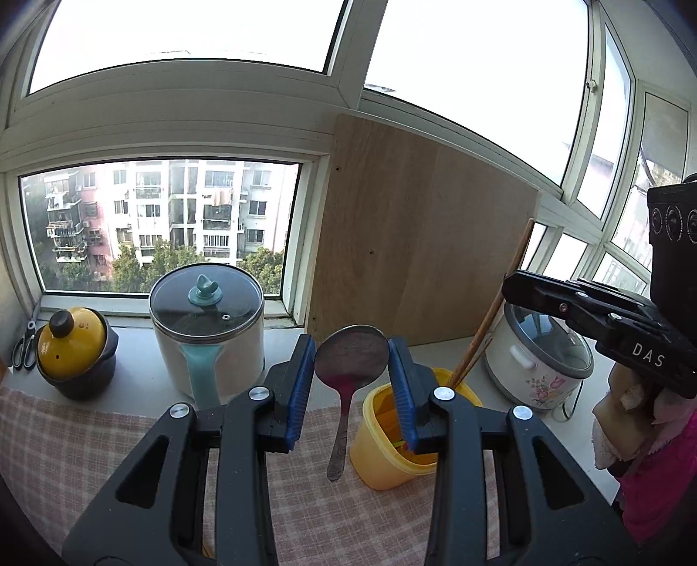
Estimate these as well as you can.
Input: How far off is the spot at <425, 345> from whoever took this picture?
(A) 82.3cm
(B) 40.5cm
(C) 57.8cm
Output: C
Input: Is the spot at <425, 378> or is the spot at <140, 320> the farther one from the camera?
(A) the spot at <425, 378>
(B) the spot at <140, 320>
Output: B
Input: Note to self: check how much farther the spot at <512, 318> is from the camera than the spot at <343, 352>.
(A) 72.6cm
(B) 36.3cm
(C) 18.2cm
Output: B
